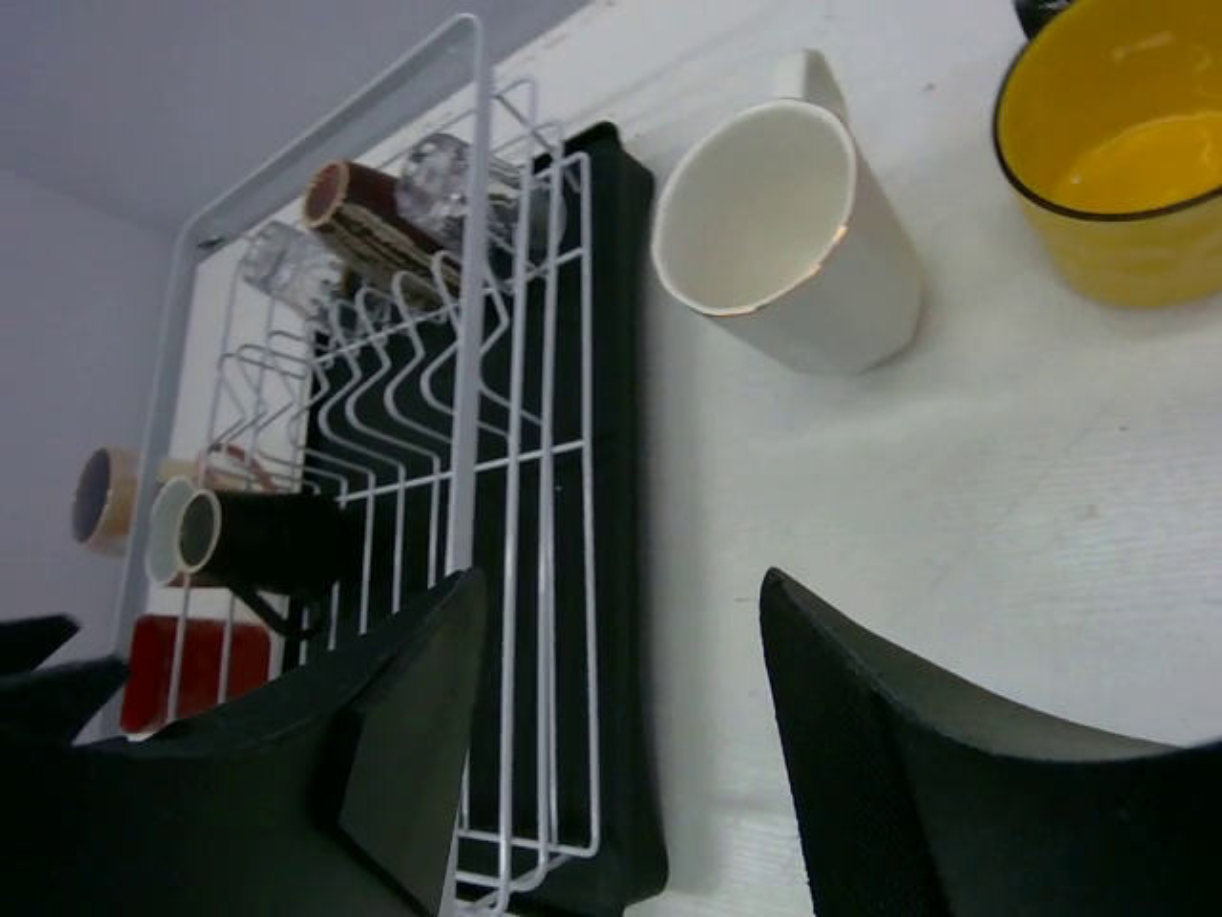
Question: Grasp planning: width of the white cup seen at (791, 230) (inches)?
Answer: around 3.2 inches

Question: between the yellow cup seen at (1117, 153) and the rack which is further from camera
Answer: the rack

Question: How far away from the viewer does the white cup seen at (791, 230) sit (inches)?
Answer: around 12.7 inches

